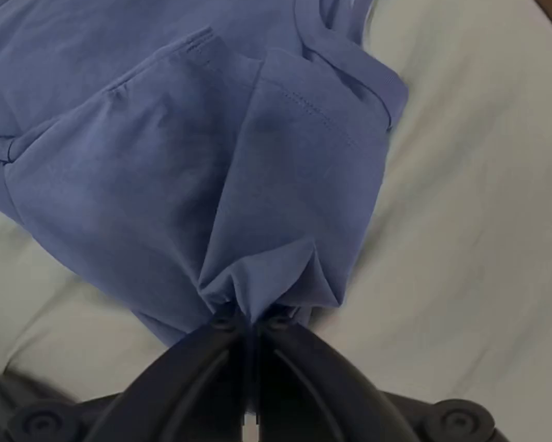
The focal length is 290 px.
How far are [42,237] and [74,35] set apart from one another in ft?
0.454

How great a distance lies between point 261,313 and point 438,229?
0.093 meters

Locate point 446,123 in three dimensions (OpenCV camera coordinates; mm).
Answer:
(100, -53, 146)

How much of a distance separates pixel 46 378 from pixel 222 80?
18.4cm

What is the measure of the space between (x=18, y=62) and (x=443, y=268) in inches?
11.70

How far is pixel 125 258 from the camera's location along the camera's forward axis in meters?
0.120

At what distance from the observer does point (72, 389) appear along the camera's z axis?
0.357ft

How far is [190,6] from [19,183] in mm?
152

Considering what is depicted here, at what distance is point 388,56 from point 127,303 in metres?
0.202

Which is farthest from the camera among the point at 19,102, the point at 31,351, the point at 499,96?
the point at 499,96

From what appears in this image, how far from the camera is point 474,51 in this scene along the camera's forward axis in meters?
0.166

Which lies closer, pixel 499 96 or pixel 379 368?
pixel 379 368

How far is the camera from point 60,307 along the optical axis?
0.117 m

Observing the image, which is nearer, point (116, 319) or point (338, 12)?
point (116, 319)

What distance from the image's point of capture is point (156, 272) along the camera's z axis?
0.399 feet

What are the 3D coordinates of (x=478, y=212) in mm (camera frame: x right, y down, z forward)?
(108, -1, 133)

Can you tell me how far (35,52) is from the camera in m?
0.136

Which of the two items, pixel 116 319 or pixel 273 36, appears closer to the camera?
pixel 116 319

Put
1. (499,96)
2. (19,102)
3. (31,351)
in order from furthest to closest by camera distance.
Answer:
1. (499,96)
2. (19,102)
3. (31,351)

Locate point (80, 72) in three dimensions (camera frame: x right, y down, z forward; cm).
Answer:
(-12.1, -9.0, 13.8)

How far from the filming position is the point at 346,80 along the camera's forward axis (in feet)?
0.477

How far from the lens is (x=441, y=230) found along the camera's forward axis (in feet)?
0.429

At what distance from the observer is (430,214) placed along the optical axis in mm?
133
